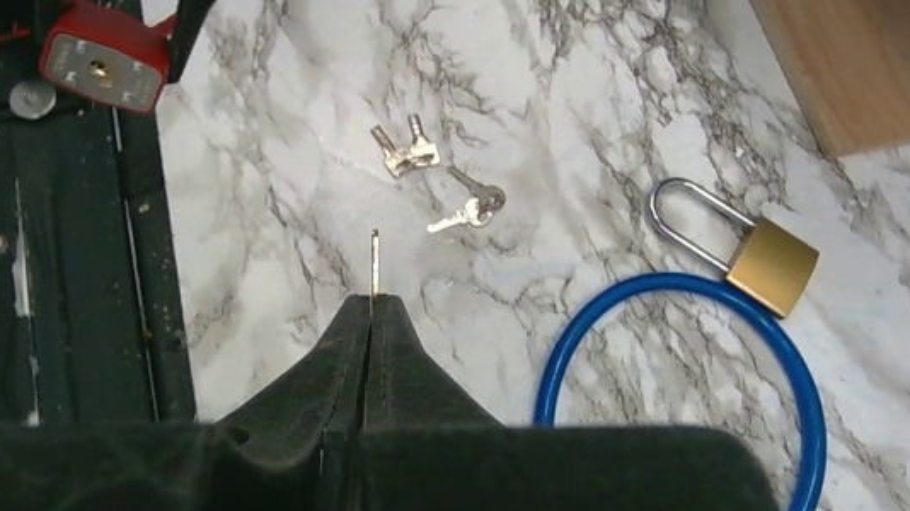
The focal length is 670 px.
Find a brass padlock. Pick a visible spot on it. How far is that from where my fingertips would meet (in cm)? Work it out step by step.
Where the fingertips would meet: at (375, 310), depth ≈ 14.9 cm
Brass padlock: at (771, 268), depth ≈ 43.5 cm
Forward = object depth − fingertip depth = 43.5 − 14.9 = 28.6 cm
Right of the fingertips ≈ 24.7 cm
Down from the fingertips ≈ 1.1 cm
Total distance = √(forward² + right² + down²) = √(28.6² + 24.7² + 1.1²) = 37.8 cm
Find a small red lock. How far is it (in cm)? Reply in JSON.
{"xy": [109, 57], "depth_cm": 19.3}
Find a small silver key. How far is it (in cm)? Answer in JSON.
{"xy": [472, 213], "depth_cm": 44.7}
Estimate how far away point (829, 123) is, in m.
0.482
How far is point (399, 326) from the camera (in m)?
0.119
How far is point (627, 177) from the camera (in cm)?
46.8
